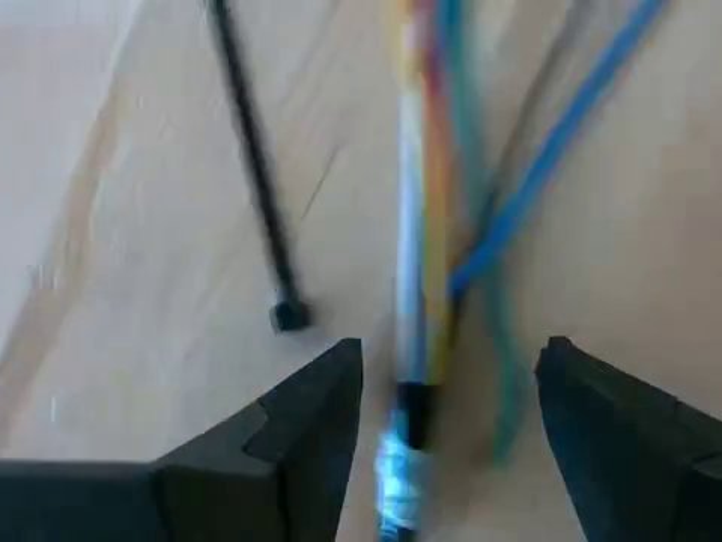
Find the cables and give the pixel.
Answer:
(427,211)

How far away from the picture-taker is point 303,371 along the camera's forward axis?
86mm

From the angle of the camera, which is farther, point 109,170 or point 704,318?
point 109,170

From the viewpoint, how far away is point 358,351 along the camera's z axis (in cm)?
10.0

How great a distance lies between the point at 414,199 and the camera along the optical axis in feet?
0.365

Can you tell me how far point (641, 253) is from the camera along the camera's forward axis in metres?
0.103

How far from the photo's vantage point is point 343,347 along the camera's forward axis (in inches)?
3.90

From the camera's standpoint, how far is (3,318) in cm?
13.0

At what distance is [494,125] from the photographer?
10.9 cm

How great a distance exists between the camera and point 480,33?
0.110 metres

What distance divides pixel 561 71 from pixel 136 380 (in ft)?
0.408

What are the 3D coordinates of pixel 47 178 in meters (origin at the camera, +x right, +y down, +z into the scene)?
(-0.079, -0.023, 0.129)

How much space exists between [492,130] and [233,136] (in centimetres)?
6.1

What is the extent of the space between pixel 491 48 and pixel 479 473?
0.097 metres

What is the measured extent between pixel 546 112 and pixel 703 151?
35 millimetres

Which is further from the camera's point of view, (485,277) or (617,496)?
(485,277)

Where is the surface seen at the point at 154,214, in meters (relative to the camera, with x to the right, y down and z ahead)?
(-0.050, -0.014, 0.123)

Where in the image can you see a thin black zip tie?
[254,166]

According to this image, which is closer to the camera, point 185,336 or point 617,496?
point 617,496
